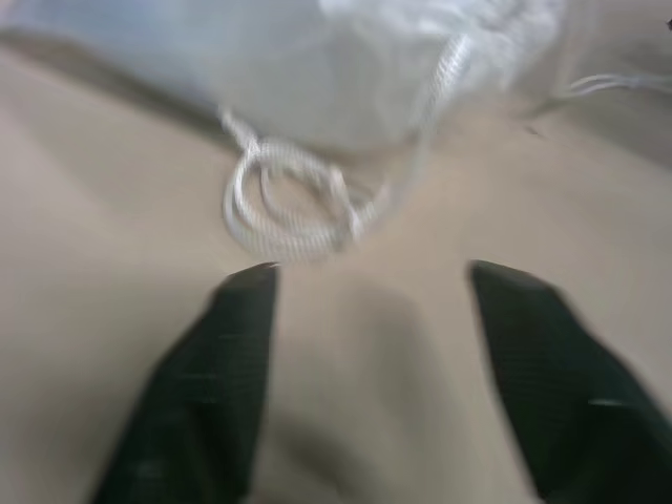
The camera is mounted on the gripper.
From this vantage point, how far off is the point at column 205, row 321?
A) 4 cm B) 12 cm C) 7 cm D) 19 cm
C
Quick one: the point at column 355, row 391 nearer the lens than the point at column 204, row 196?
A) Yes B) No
A
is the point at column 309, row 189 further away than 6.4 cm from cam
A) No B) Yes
B
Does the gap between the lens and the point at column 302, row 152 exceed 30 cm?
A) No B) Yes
A
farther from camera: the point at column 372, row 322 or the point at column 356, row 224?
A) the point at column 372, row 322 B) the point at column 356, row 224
B
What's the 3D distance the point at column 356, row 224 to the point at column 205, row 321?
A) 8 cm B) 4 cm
A
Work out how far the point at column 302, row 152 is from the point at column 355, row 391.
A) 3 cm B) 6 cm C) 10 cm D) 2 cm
C
